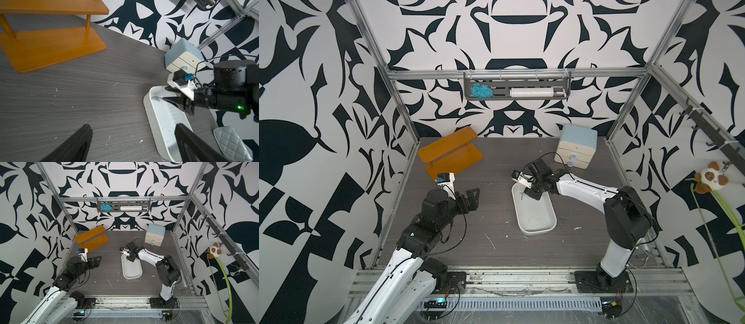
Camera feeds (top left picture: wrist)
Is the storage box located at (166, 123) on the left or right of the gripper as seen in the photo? right
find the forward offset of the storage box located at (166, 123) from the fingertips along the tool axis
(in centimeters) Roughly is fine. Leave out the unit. 21
